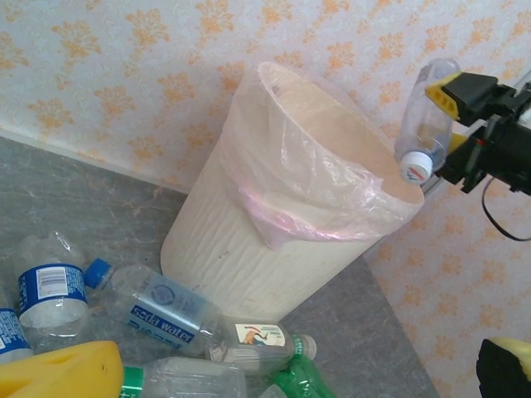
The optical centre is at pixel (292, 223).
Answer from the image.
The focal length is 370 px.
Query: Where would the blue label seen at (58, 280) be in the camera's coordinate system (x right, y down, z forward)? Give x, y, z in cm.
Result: -22.8, 5.6, 35.4
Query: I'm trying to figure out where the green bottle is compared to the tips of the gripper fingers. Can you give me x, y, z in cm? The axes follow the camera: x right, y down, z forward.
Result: 0.9, 16.7, 37.2
